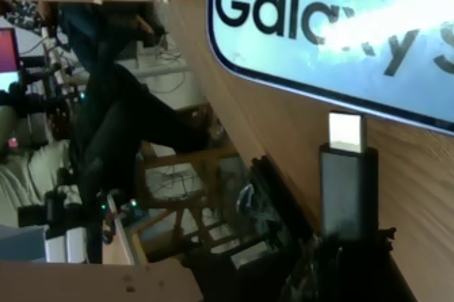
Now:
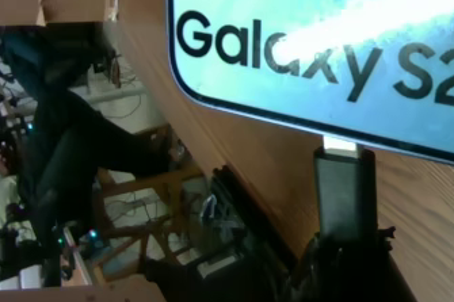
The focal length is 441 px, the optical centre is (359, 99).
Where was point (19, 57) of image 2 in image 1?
[76, 28]
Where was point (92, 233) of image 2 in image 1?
[133, 202]
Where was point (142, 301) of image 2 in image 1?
[176, 285]
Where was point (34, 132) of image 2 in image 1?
[85, 100]
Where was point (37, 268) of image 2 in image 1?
[81, 230]
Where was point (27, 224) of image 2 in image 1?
[75, 188]
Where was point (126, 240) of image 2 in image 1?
[163, 211]
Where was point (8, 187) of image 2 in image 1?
[62, 149]
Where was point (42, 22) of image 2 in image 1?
[99, 0]
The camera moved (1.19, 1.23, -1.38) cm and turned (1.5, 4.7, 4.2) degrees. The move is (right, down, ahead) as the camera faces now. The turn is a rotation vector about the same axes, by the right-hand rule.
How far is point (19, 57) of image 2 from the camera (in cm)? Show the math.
In image 1: (76, 28)
Lens distortion: small
Without the rotation = (76, 28) rotated by (-1.5, -4.7, -4.2) degrees = (19, 59)
Shift in y = 59 − 57 = 2 px, too small to triangulate
Depth ≈ 230.3 cm
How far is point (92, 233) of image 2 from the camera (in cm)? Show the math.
In image 1: (133, 202)
Lens distortion: small
Without the rotation = (133, 202) rotated by (-1.5, -4.7, -4.2) degrees = (93, 238)
Shift in y = 238 − 233 = 5 px, too small to triangulate
Depth ≈ 157.4 cm
